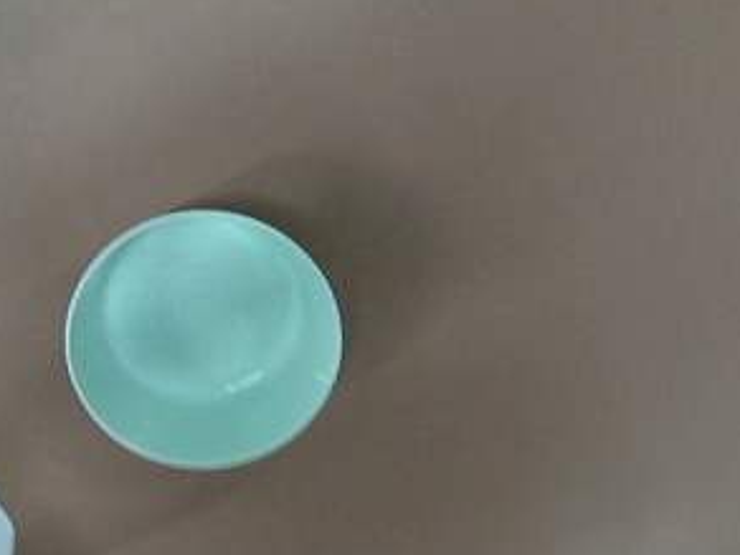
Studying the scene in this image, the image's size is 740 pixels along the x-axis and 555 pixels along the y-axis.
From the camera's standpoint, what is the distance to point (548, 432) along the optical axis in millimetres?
507

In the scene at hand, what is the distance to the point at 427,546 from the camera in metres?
0.514

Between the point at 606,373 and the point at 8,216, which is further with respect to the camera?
the point at 606,373

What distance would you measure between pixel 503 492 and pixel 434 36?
0.232 meters

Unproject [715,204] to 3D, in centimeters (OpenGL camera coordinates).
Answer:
(16.2, 3.4, -48.5)

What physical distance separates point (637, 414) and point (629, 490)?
44mm

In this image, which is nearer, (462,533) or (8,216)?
(8,216)

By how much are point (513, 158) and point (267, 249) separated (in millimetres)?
119

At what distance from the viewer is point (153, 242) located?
17.17 inches

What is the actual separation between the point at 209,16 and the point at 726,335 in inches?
11.65

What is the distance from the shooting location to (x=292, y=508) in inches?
19.42

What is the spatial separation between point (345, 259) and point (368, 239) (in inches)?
0.55

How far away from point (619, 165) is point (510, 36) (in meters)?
0.081

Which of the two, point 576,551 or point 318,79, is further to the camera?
point 576,551

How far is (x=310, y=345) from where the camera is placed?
17.94 inches

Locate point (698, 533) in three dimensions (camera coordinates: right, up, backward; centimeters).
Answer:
(17.8, -14.0, -54.2)

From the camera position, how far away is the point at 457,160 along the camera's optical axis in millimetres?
456

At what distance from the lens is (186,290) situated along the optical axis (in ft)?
1.462

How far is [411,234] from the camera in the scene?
46.3cm

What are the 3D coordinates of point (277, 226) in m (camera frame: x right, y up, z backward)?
(-0.043, 0.023, -0.450)

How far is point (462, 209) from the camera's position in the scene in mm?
464
